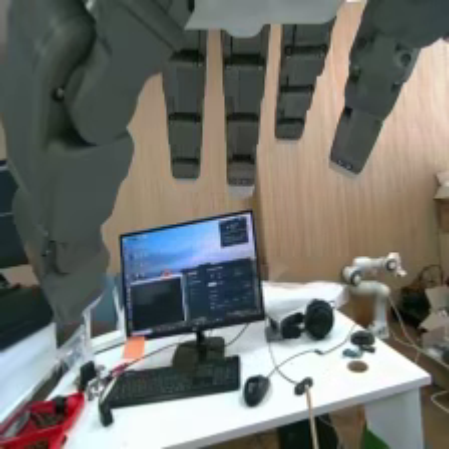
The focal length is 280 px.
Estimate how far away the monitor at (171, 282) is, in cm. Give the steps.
Real span ≈ 52.7 cm
Opposite edges: (122, 288), (257, 273)
Apparent span = √((257 − 122)² + (288 − 273)²) = 136 px
Depth = focal length × real span ÷ apparent span = 280 × 52.7 ÷ 136 = 108.5 cm
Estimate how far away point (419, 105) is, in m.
2.916
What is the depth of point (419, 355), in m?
2.161
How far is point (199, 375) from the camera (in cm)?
90.1
